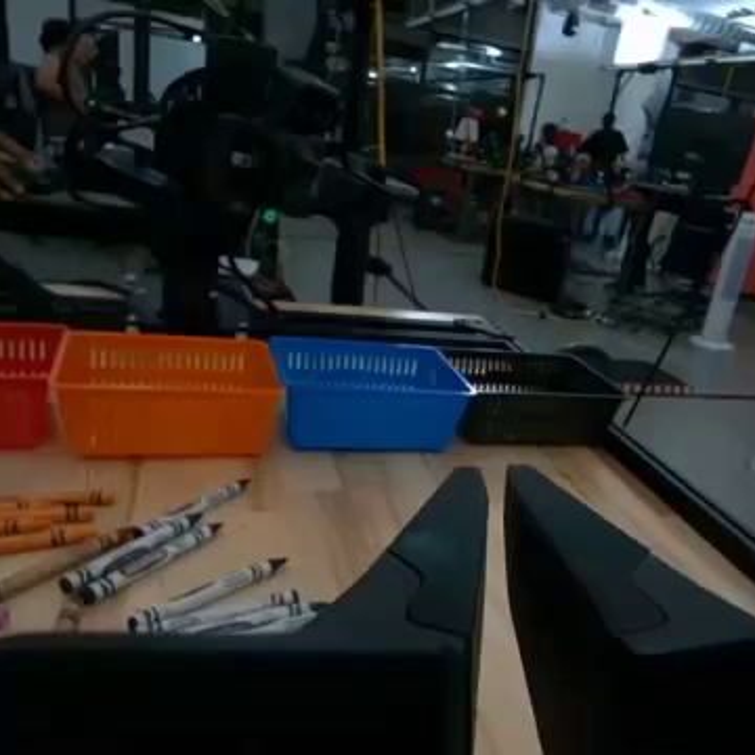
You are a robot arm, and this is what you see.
Which way should the gripper drift, left or right, to bump into the grey crayon seen at (263, 569)? -> Left.
After a vertical flip of this frame, where would the grey crayon seen at (263, 569) appear: right or left? -> Left.
Is the tan crayon seen at (63, 563) lost if only the right half of the frame is kept? -> Yes.
